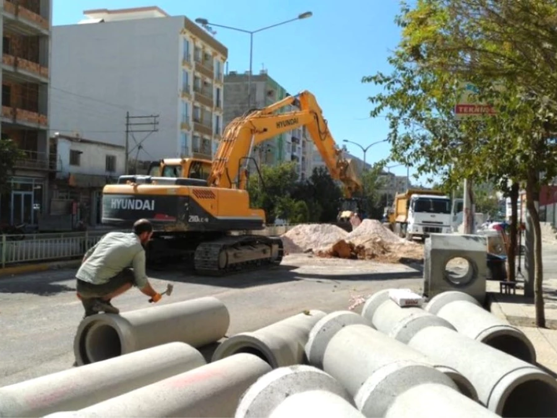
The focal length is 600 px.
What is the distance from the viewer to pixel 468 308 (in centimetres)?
686

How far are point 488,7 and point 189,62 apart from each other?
50.4 m

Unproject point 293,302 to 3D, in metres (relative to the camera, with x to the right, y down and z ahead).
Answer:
(0.27, 1.77, 11.41)

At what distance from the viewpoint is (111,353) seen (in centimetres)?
626

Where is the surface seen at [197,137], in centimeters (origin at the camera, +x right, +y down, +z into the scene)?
(-761, -670, 5625)

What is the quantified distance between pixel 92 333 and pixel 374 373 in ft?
11.1

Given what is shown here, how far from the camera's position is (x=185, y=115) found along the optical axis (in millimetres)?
53722

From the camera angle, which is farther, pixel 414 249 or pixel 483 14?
pixel 414 249

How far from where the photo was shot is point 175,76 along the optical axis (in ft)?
171

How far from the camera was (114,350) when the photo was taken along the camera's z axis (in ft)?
20.7

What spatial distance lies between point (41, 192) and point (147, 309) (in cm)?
3295

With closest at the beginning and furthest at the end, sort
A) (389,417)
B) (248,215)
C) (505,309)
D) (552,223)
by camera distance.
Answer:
(389,417), (505,309), (248,215), (552,223)

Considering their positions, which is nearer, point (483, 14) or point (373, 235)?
point (483, 14)

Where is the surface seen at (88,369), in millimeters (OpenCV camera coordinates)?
(-1381, 1167, 4322)

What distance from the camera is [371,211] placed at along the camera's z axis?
192 feet

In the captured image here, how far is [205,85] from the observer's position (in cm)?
5815

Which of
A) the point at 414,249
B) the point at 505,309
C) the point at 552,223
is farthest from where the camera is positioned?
the point at 552,223

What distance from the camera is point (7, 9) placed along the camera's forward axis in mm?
33689

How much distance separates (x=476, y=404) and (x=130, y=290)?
9731 mm

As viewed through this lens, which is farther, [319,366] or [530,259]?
[530,259]

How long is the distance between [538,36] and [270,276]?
36.9 feet

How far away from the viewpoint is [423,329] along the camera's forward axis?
5.70 metres

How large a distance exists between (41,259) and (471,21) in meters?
13.1
